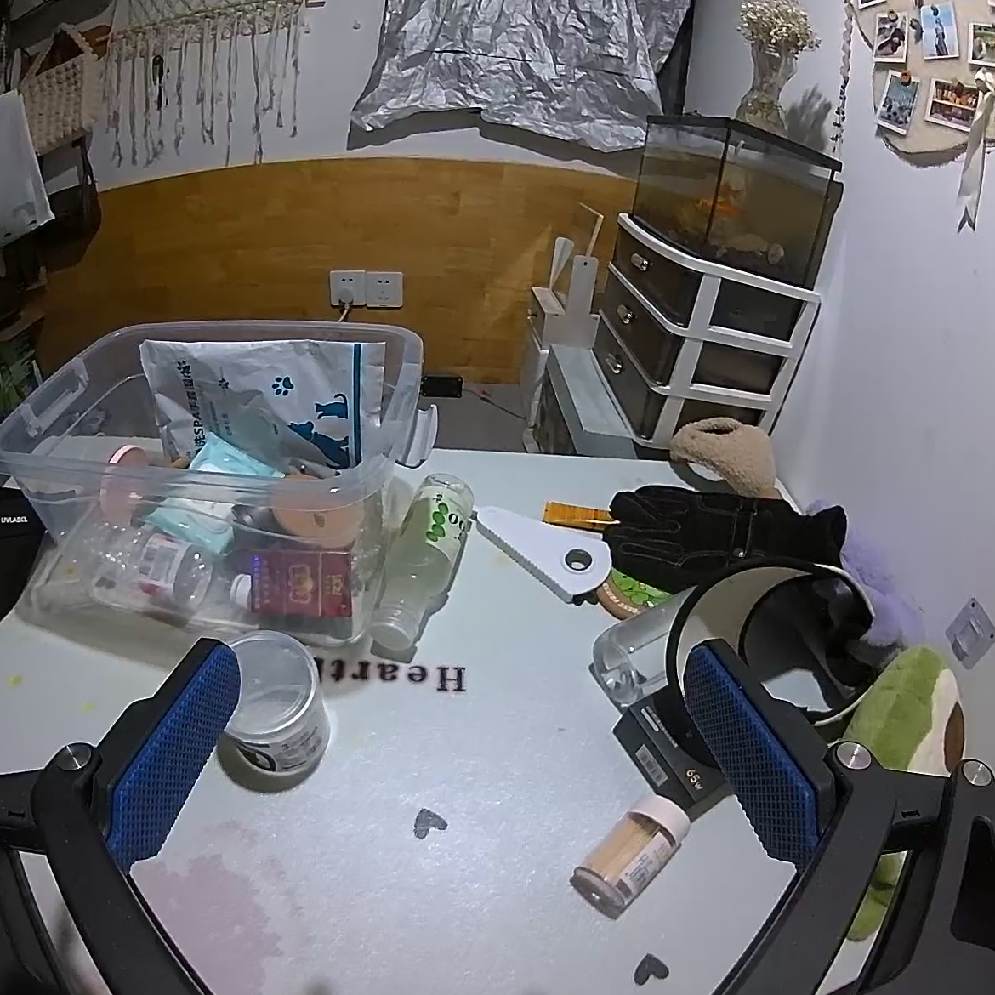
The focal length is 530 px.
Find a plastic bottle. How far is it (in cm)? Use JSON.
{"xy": [424, 554], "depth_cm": 48.7}
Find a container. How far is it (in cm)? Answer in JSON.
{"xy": [746, 197], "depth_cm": 52.3}
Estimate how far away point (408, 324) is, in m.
1.200
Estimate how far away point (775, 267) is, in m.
0.580
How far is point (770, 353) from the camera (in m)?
0.647
